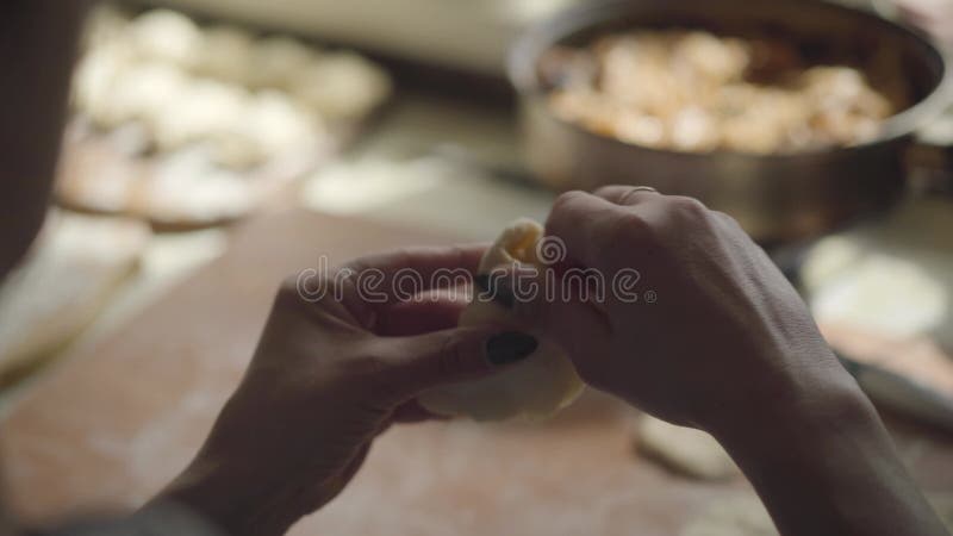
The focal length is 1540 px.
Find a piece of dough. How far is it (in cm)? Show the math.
Position in the image: (524, 376)
Edge pixels: (505, 417), (519, 219)
Apparent span = √((519 - 505)² + (417 - 219)²) = 198 px
Physical span ≈ 8.5 cm
Distance = focal length · physical span / apparent span = 1540 · 8.5 / 198 = 66.1 cm
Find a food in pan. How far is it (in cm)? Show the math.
Position in the image: (711, 94)
Edge pixels: (540, 73), (897, 108)
Apparent span = √((897 - 540)² + (108 - 73)²) = 359 px
Physical span ≈ 21.3 cm
Distance = focal length · physical span / apparent span = 1540 · 21.3 / 359 = 91.4 cm
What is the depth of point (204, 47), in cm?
123.3
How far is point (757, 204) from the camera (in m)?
0.77
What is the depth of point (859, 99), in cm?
88.4
